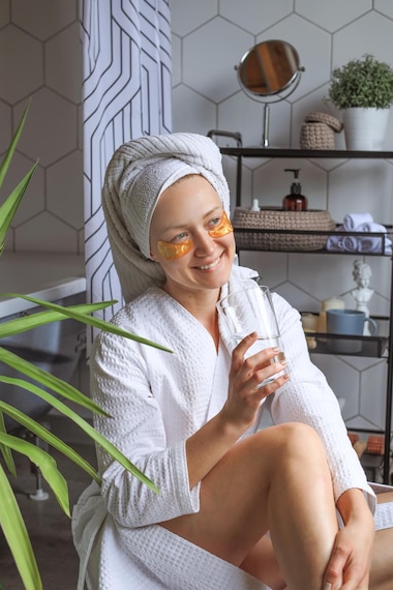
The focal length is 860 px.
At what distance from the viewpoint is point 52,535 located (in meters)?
2.48

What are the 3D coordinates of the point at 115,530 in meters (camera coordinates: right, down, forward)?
(-0.14, 0.41, 1.50)

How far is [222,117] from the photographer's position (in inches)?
120

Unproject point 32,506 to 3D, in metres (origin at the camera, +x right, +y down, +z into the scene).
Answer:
(-0.51, 0.66, 2.67)

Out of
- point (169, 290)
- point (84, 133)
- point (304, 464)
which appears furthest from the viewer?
point (84, 133)

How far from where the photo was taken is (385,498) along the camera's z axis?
1.62m

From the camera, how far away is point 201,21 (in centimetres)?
303

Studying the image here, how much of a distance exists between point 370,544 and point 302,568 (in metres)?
0.13

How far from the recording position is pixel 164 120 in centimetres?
282

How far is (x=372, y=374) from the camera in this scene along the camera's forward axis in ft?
9.99

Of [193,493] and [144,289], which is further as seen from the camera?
[144,289]

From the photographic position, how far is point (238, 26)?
2989mm

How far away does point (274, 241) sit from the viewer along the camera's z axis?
258 centimetres

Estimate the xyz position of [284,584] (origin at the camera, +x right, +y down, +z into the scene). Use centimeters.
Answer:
(16, 51, 152)

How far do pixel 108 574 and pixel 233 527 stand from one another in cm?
23

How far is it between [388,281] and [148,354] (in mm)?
1625

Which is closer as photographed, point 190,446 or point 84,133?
point 190,446

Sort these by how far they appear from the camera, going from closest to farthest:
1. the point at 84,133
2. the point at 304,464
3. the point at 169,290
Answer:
1. the point at 304,464
2. the point at 169,290
3. the point at 84,133

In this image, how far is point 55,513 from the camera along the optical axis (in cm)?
263

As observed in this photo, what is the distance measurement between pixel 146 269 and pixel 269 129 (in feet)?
4.87

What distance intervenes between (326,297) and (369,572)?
162 cm

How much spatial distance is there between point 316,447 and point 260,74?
1643mm

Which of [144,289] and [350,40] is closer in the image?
[144,289]
